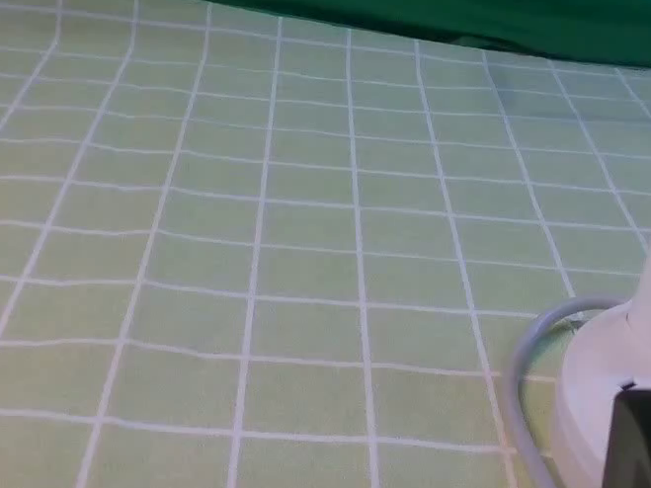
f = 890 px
> Is point (206, 302) nearer to the camera than point (75, 29), or the other way round?
[A] point (206, 302)
[B] point (75, 29)
A
> Is point (532, 355) nearer to the camera than point (56, 13), or the other way round?
[A] point (532, 355)
[B] point (56, 13)
A
> Is point (519, 227) nearer to the camera than point (162, 16), or the other way round?
[A] point (162, 16)
[B] point (519, 227)
B
> What's the length of the vector from point (162, 16) to point (56, 13)?
[A] 1 inch
[B] 3 inches
B
> For this image, determine the depth of point (478, 46).
[A] 46 inches
[B] 23 inches
B
> Taking depth into account, what's the distance between point (478, 46) and point (532, 355)?
[A] 3 inches
[B] 23 inches
[C] 6 inches
[D] 12 inches
D
> Using depth, how far is point (519, 227) from point (206, 302)?
[A] 4 inches
[B] 6 inches
B
